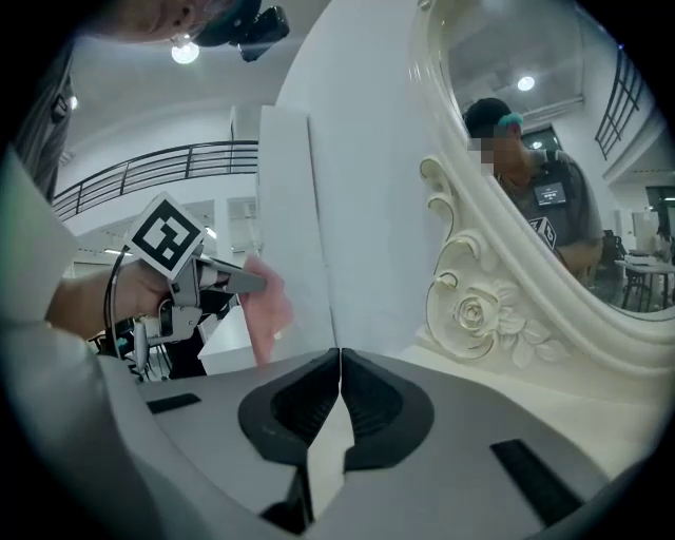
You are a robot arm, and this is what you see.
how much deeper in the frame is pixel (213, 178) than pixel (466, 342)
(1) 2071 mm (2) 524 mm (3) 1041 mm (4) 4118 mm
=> 1
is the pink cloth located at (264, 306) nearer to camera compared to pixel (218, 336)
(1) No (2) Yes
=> 2
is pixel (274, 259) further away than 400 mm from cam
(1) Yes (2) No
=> 1
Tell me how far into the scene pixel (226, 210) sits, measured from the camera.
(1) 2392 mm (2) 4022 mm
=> 1
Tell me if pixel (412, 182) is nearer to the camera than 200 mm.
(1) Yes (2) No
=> 2
